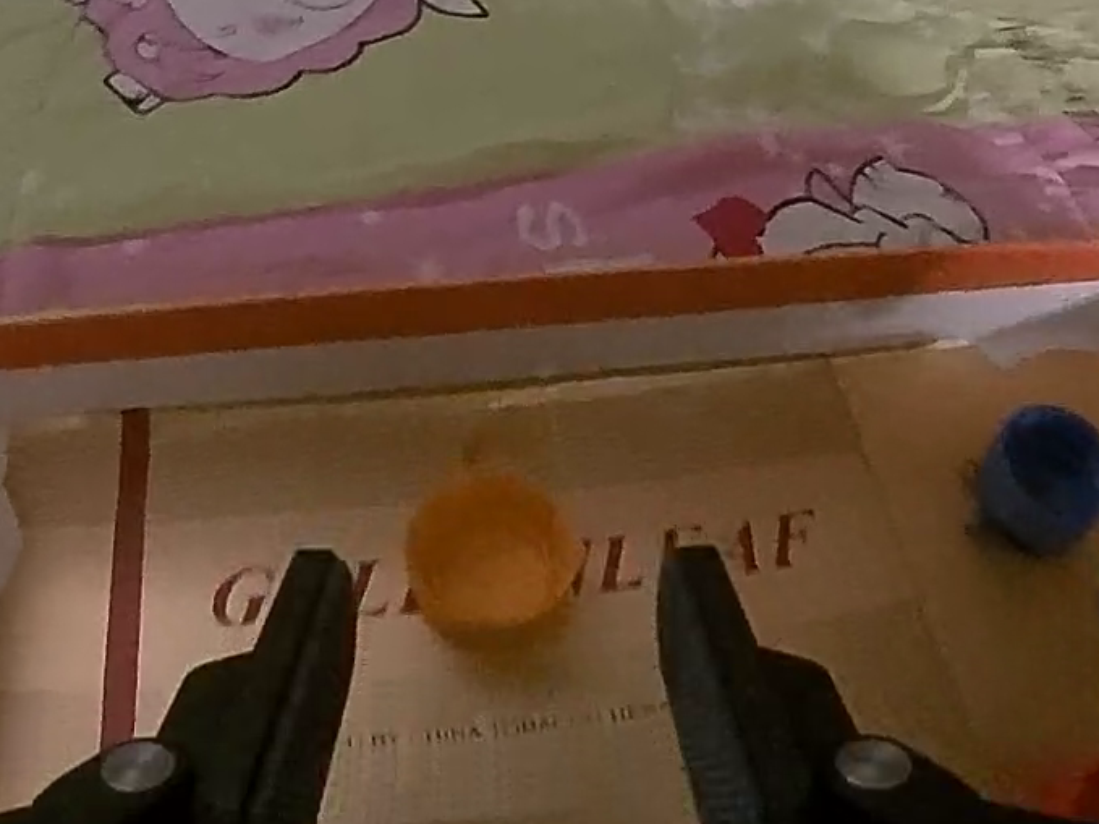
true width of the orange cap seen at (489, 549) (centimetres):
3.1
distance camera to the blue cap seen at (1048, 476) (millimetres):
181
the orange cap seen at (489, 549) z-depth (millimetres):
172
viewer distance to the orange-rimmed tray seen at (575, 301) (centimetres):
18.6
